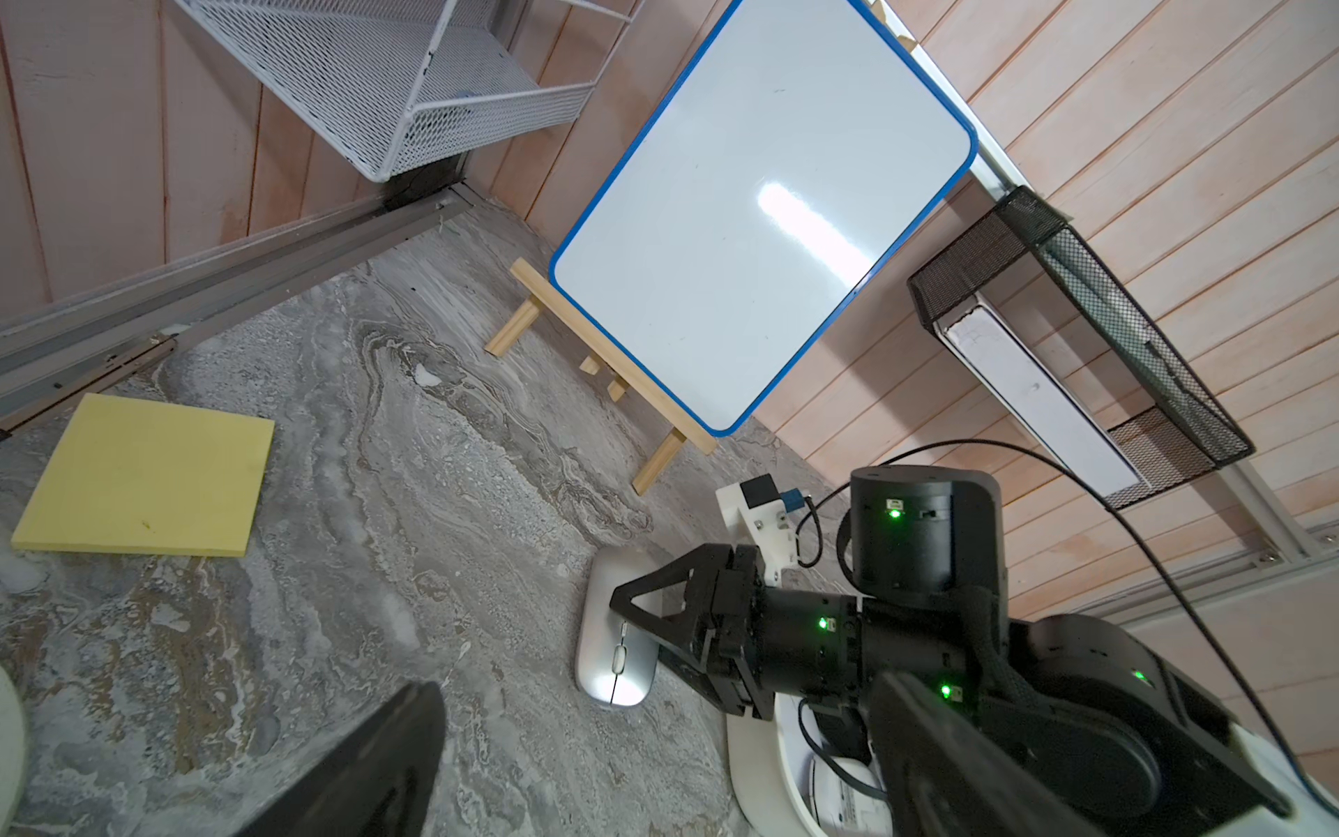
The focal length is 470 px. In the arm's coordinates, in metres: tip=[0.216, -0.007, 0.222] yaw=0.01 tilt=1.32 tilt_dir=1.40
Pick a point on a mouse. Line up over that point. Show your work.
Mouse: pixel (616, 649)
Going straight down, the gripper lands at: (390, 831)
Error right in the picture ≈ 0.100 m
Error up in the picture ≈ 0.093 m
Picture right, in the arm's axes = (cos(yaw), sin(yaw)) = (cos(0.01), sin(0.01)) = (1.000, 0.010)
Picture up, in the arm's axes = (-sin(yaw), cos(yaw)) = (-0.010, 1.000)
Move = error right × picture right + error up × picture up = 0.100 × (1.000, 0.010) + 0.093 × (-0.010, 1.000) = (0.099, 0.094) m
New position = tip + move = (0.216, -0.007) + (0.099, 0.094) = (0.315, 0.087) m
Distance to move = √(0.099² + 0.094²) = 0.137 m
Lined up before moving (within 0.02 m)? 0.137 ≥ 0.02, so no
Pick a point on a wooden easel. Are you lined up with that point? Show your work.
Wooden easel: pixel (546, 300)
Going straight down, the gripper lands at: (390, 831)
Error right in the picture ≈ -0.018 m (as if seen from straight overhead; perspective puts the point's pixel right of the landing spot)
Error up in the picture ≈ 0.309 m
Picture right, in the arm's axes = (cos(yaw), sin(yaw)) = (cos(0.01), sin(0.01)) = (1.000, 0.010)
Picture up, in the arm's axes = (-sin(yaw), cos(yaw)) = (-0.010, 1.000)
Move = error right × picture right + error up × picture up = -0.018 × (1.000, 0.010) + 0.309 × (-0.010, 1.000) = (-0.021, 0.309) m
New position = tip + move = (0.216, -0.007) + (-0.021, 0.309) = (0.195, 0.302) m
Distance to move = √((-0.021)² + 0.309²) = 0.310 m
Lined up (within 0.02 m)? 0.310 ≥ 0.02, so no
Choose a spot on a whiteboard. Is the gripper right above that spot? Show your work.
Whiteboard: pixel (802, 146)
Going straight down, the gripper lands at: (390, 831)
Error right in the picture ≈ 0.092 m
Error up in the picture ≈ 0.362 m
Picture right, in the arm's axes = (cos(yaw), sin(yaw)) = (cos(0.01), sin(0.01)) = (1.000, 0.010)
Picture up, in the arm's axes = (-sin(yaw), cos(yaw)) = (-0.010, 1.000)
Move = error right × picture right + error up × picture up = 0.092 × (1.000, 0.010) + 0.362 × (-0.010, 1.000) = (0.088, 0.363) m
New position = tip + move = (0.216, -0.007) + (0.088, 0.363) = (0.304, 0.356) m
Distance to move = √(0.088² + 0.363²) = 0.374 m
Lined up (within 0.02 m)? 0.374 ≥ 0.02, so no
